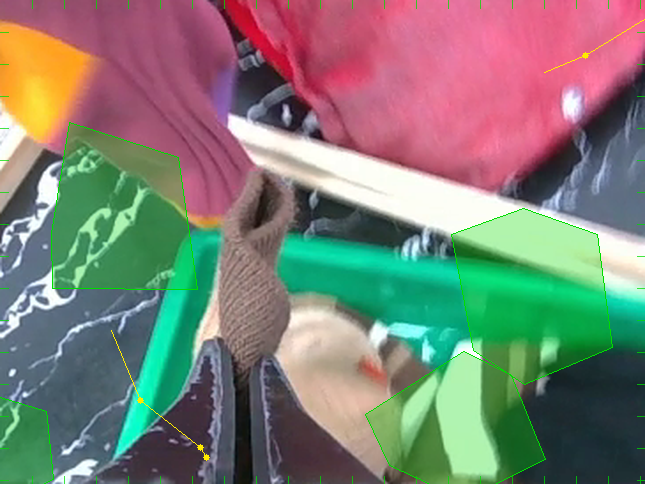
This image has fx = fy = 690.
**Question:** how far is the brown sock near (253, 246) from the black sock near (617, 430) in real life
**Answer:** 10.4in

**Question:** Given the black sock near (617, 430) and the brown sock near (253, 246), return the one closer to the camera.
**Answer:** The brown sock

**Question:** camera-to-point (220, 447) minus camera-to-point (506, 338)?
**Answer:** -11.5in

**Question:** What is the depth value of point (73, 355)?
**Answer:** 15.8in

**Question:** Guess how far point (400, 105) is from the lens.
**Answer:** 15.3in

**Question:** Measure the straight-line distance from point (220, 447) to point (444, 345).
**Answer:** 12.0in

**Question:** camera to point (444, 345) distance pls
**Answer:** 15.1in

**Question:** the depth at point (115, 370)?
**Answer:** 15.5in

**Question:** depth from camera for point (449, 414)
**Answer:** 13.8in

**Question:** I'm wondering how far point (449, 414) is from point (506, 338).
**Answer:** 2.3in

